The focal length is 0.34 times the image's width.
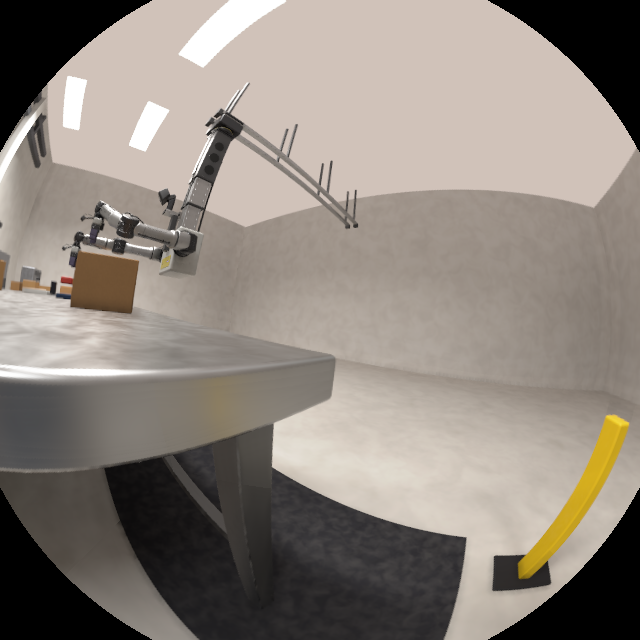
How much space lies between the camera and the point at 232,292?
833.2 centimetres

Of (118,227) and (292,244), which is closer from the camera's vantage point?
(118,227)

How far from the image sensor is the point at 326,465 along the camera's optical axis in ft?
3.778

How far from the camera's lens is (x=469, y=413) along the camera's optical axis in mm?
2001

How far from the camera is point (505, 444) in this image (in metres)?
1.181

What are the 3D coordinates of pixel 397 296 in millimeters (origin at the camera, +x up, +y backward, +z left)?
(553, -4881, -1823)

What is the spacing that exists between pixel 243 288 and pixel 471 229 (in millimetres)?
7756

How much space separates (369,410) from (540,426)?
2.112 m

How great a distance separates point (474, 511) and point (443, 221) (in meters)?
5.445

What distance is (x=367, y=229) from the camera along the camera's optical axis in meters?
5.395

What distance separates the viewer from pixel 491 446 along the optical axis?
1.209 metres

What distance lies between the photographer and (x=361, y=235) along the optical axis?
5483 millimetres

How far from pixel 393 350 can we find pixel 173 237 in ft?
15.775

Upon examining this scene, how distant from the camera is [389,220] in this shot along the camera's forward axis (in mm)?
5062

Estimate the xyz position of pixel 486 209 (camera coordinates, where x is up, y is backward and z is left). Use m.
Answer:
(2.645, -3.656, -3.986)

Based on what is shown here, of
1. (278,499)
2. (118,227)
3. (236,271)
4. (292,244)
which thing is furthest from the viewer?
(236,271)

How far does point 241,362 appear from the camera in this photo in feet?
0.508

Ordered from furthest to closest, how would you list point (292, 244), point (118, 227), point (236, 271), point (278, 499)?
point (236, 271) > point (292, 244) > point (278, 499) > point (118, 227)

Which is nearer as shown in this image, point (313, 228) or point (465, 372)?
point (465, 372)

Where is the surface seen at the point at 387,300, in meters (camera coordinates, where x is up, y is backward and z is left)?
(0.465, -5.011, -1.611)

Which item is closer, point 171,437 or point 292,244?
point 171,437

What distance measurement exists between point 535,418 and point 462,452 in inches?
61.74

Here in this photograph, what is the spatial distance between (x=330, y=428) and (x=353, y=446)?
0.322 m
